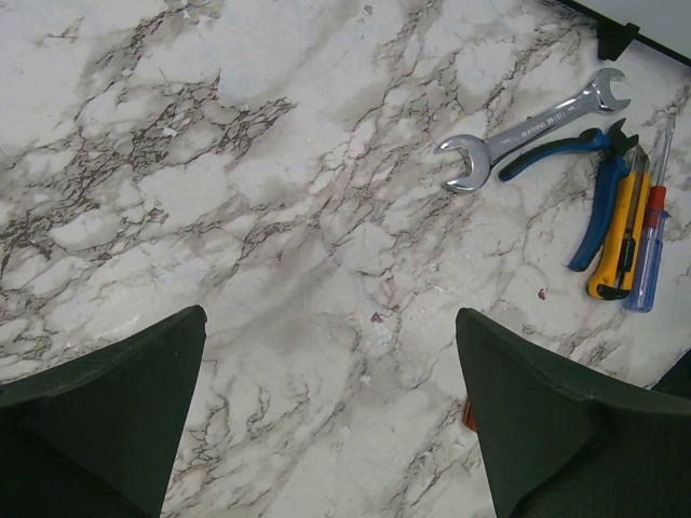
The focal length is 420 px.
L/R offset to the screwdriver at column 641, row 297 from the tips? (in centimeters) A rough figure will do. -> 27 centimeters right, more or less.
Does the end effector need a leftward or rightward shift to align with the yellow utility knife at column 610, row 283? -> I'm going with right.
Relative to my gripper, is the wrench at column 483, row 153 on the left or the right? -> It's right for the wrench at column 483, row 153.
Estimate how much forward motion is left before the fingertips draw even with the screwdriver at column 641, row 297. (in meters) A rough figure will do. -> Something like 0.14 meters.
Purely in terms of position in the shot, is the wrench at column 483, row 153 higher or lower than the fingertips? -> In the shot, the wrench at column 483, row 153 appears higher than the fingertips.
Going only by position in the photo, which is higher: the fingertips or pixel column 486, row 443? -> In the photo, the fingertips appear higher than pixel column 486, row 443.
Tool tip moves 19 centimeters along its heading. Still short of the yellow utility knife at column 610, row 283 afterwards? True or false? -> false
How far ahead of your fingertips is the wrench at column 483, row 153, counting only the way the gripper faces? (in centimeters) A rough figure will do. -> 21 centimeters ahead.
